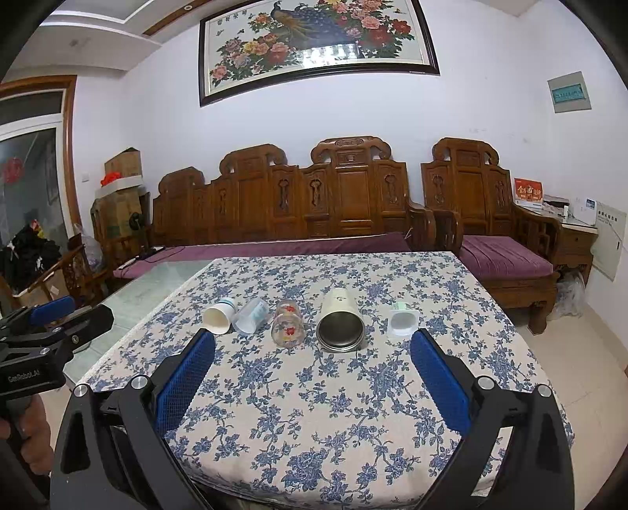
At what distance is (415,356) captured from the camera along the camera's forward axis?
0.108m

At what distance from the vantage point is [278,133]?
150.9 cm

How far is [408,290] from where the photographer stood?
62.4 centimetres

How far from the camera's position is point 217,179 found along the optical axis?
5.489 ft

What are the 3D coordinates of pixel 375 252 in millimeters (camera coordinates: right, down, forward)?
(329, -64, 1227)

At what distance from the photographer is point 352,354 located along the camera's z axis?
1.414 ft

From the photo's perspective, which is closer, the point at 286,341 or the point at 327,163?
the point at 286,341

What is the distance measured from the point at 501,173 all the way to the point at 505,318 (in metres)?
1.384

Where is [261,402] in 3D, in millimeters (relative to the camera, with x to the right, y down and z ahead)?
(-82, 224, 341)

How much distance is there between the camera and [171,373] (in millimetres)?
74

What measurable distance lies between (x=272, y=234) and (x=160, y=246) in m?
1.075

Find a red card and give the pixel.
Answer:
[528, 191]

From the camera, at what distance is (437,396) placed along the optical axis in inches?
3.15

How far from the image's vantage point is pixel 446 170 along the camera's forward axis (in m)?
1.325

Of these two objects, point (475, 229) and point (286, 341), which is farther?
point (475, 229)

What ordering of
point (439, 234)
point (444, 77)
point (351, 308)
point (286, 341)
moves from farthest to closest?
point (444, 77) > point (439, 234) > point (286, 341) > point (351, 308)

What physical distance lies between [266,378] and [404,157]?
1524mm

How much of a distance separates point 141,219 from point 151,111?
42.77 inches
